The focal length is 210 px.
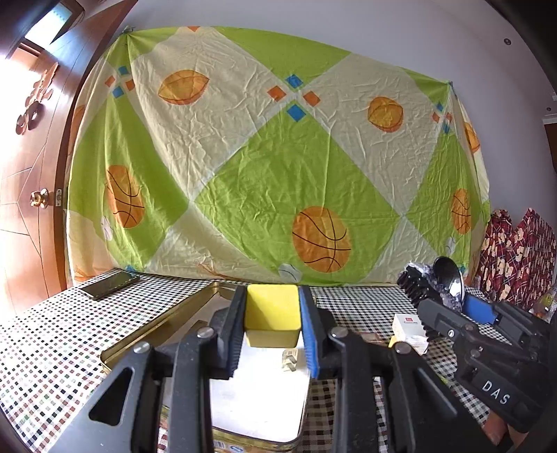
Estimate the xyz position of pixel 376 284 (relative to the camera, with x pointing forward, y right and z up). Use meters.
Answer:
(0.543, 0.296, -0.131)

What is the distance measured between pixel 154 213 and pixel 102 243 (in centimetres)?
21.1

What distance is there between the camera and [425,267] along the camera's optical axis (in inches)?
5.56

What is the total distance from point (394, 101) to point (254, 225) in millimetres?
567

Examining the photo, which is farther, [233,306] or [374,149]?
[374,149]

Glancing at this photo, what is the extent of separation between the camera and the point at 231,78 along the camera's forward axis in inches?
16.74

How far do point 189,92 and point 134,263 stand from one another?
1.532 ft

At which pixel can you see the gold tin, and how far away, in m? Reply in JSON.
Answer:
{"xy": [146, 335], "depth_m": 0.210}

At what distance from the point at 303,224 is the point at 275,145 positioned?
194mm

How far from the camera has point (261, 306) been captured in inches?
4.23

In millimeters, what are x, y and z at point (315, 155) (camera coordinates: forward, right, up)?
(472, 103, 195)

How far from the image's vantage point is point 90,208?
17.54 inches

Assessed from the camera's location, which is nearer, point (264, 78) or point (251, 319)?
point (251, 319)

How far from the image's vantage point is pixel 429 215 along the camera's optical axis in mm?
517

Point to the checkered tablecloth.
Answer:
[52,348]

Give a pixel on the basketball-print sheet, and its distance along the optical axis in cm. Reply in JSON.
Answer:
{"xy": [279, 157], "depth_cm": 46.5}

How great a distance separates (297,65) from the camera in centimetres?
43.3

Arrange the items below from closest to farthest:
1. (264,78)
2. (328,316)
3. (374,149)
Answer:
(328,316) → (264,78) → (374,149)

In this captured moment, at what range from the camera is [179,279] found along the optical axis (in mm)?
504

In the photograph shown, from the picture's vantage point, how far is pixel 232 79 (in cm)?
42.6
